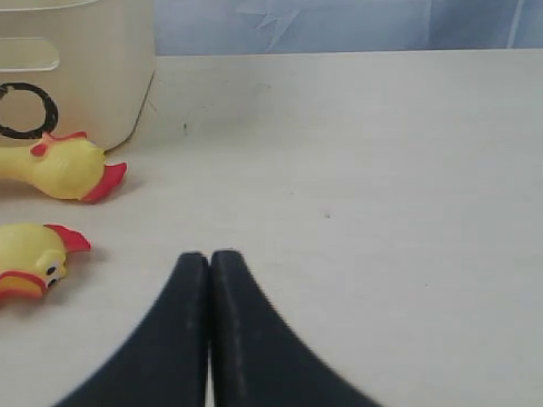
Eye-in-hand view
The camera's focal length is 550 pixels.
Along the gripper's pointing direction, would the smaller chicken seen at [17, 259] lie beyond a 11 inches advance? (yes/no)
No.
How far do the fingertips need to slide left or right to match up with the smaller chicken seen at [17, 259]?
Left: 11.6 centimetres.
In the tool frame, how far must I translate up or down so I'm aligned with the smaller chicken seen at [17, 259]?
Down: 11.3 centimetres.
